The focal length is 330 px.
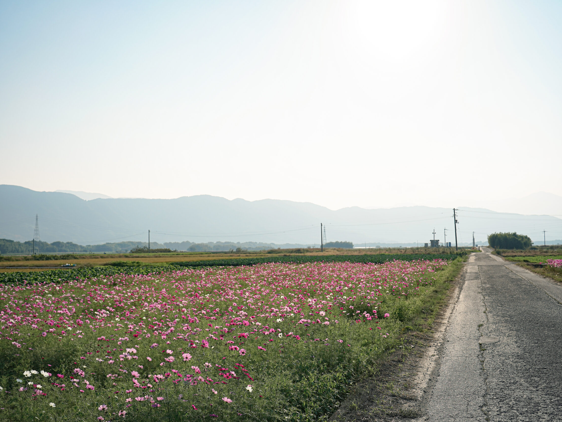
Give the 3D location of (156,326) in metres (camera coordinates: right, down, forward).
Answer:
(-3.31, 3.09, 8.81)

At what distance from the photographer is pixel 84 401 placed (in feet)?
16.0

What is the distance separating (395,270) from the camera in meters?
21.5

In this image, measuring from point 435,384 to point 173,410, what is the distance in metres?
4.39

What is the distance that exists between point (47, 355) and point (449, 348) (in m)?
9.00

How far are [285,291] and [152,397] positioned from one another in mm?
10126

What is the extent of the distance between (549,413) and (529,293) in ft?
45.5

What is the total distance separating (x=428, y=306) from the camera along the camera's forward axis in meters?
12.7

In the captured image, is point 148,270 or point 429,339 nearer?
point 429,339

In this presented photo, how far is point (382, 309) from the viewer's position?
35.9ft

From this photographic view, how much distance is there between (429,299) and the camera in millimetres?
14178

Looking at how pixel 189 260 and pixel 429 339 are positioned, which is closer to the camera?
pixel 429 339

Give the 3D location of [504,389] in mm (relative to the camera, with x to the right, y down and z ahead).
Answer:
(3691, 2966, 5448)

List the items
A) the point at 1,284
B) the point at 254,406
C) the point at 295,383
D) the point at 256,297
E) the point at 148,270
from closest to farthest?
the point at 254,406 → the point at 295,383 → the point at 256,297 → the point at 1,284 → the point at 148,270

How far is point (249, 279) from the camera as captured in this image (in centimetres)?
1837

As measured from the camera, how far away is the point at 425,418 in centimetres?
461

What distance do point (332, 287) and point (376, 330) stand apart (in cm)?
596

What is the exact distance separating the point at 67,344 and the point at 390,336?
7475mm

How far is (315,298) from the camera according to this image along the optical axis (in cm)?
1213

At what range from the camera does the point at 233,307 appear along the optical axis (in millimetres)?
11139

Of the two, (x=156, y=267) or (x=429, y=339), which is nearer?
(x=429, y=339)

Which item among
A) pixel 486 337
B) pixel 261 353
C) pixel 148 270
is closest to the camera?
pixel 261 353

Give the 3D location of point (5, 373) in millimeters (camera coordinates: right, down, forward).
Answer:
(-5518, 3273, 6642)
